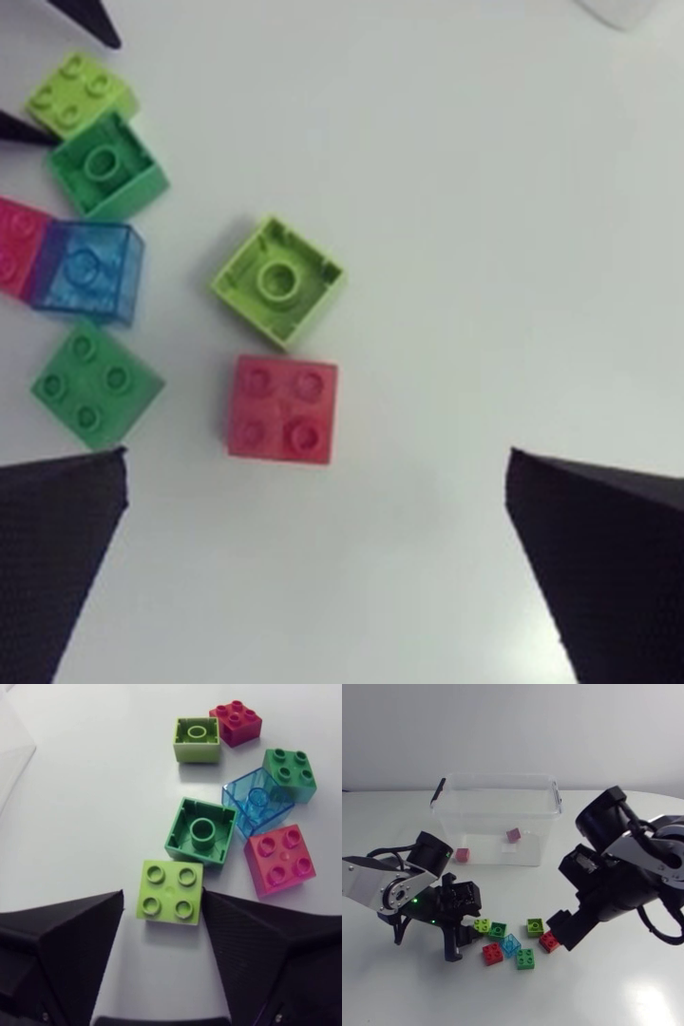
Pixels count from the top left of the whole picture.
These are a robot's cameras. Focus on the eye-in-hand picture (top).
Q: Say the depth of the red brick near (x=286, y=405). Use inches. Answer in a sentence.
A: The depth of the red brick near (x=286, y=405) is 7.4 in.
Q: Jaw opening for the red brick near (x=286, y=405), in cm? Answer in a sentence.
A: The span of the red brick near (x=286, y=405) from edge to edge is 3.3 cm.
